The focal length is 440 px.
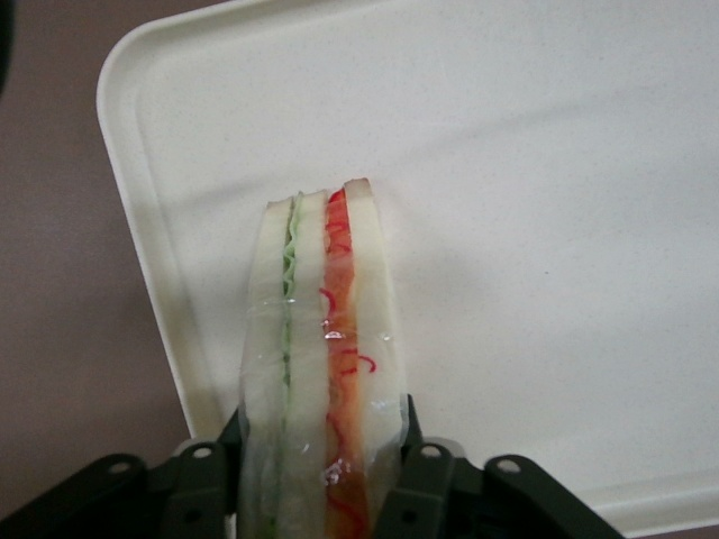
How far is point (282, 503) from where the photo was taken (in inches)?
4.41

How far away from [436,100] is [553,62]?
52 millimetres

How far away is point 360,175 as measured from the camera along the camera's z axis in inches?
7.68

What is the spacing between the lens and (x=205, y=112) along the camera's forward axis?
193 millimetres

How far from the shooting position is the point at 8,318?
212 mm

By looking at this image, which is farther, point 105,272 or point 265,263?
point 105,272

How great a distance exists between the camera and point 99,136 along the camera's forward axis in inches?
7.79

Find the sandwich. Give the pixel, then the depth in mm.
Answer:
(327, 359), 134 mm

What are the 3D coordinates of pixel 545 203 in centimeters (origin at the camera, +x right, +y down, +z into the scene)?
(8.2, -3.2, 19.4)

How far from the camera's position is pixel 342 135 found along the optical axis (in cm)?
19.3

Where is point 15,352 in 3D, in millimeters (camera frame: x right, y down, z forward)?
(-172, 38, 214)

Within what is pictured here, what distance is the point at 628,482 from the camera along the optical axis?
21.1 cm

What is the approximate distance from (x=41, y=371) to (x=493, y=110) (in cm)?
24.9

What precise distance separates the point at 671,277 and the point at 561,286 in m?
0.050

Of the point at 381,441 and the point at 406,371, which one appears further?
the point at 406,371

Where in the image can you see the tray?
(539, 225)

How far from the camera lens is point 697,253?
0.195 metres

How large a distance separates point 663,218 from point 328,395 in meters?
0.170

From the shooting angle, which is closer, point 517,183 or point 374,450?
point 374,450
